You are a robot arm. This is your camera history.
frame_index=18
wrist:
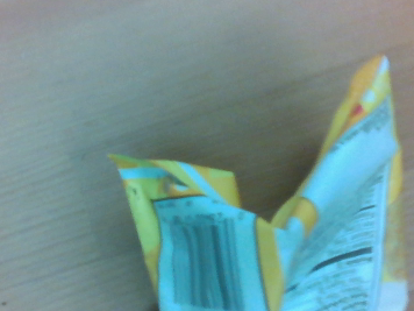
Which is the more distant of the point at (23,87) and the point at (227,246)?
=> The point at (23,87).
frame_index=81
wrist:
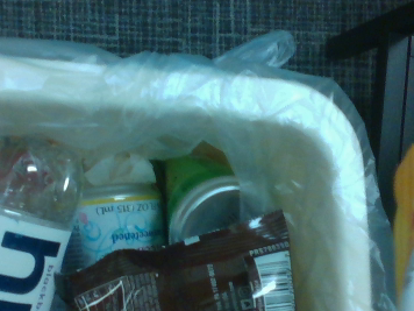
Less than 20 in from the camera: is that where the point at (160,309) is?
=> Yes.
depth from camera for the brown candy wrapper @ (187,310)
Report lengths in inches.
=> 13 in.
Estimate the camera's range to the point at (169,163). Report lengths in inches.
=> 14 in.
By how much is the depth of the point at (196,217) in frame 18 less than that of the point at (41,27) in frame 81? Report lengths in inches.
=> 17 in.
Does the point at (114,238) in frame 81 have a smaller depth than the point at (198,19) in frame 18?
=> No.
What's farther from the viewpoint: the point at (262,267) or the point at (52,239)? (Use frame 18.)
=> The point at (52,239).
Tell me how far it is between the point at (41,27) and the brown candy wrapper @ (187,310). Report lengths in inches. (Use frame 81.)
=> 15 in.
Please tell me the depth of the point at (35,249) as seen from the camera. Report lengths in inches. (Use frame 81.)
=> 11 in.
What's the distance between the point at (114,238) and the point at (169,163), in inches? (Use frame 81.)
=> 2 in.
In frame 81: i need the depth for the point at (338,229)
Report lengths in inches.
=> 12 in.
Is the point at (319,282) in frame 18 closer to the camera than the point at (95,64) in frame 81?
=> Yes.
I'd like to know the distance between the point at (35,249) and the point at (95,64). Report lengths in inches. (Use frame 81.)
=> 3 in.
